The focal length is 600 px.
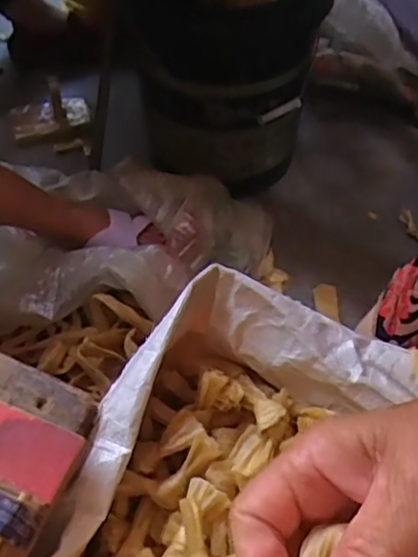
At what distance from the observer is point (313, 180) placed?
1000 mm

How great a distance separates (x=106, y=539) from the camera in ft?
1.23

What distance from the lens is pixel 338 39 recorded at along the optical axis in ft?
3.25

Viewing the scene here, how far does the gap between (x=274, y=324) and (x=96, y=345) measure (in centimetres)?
37.6

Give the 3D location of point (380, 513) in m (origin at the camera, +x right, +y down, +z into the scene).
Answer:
(0.056, 0.076, 0.198)

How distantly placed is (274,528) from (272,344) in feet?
0.67

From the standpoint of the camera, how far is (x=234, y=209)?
87.6cm

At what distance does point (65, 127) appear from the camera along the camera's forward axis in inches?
40.94

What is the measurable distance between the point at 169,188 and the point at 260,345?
0.48 m

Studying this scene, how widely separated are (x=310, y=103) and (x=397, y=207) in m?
0.24

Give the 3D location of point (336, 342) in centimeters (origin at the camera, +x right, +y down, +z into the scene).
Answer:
(8.8, 4.4, 41.4)

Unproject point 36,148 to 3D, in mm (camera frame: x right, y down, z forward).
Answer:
(-298, -225, 1042)

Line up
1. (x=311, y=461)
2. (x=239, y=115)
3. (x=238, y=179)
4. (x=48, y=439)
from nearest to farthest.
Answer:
1. (x=311, y=461)
2. (x=48, y=439)
3. (x=239, y=115)
4. (x=238, y=179)

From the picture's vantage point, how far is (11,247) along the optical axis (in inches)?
33.99

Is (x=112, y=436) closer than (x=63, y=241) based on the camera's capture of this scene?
Yes

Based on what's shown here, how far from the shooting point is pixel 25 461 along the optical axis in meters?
0.35

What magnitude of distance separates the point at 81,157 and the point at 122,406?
2.369 feet

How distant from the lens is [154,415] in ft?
1.41

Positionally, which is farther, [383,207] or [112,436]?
[383,207]

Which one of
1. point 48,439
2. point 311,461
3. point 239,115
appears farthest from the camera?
point 239,115

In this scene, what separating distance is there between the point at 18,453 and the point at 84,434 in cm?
4.0

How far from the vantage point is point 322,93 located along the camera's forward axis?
41.84 inches

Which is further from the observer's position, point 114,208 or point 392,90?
point 392,90
